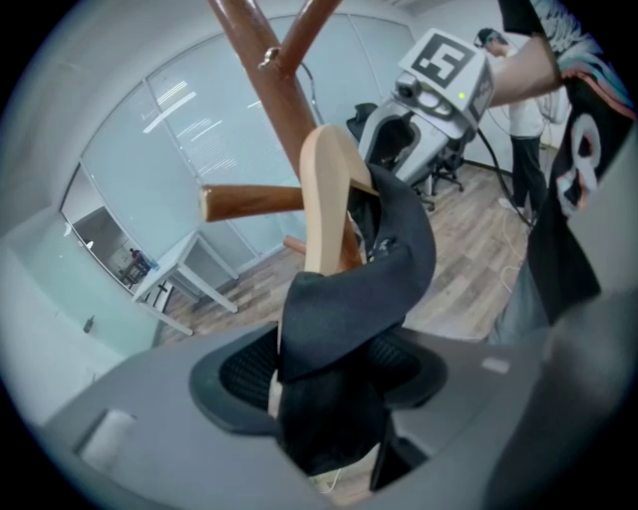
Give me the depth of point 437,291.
84.7 centimeters.

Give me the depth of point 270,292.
140.2 centimeters.

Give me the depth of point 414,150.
13.7 centimeters.

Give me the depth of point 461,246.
97.2 centimeters.

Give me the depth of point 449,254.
97.9 centimeters.

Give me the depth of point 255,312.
128.6 centimeters.

